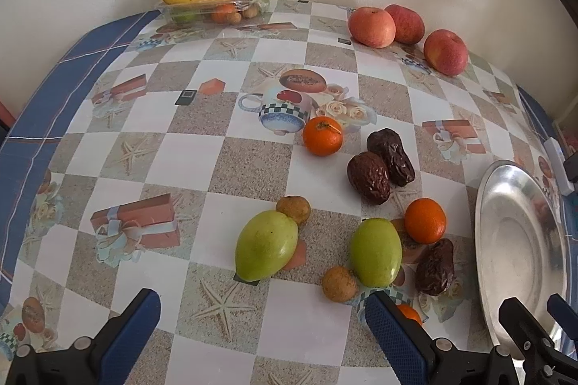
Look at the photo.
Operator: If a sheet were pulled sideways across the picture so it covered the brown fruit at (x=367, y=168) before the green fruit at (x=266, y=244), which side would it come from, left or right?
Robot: Right.
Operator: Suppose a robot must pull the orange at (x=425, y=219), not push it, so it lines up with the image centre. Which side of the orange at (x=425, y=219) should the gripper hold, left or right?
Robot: Left.
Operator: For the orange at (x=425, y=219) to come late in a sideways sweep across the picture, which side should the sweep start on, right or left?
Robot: Left.
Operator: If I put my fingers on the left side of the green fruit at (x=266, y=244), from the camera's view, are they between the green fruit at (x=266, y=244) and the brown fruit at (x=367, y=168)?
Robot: No.
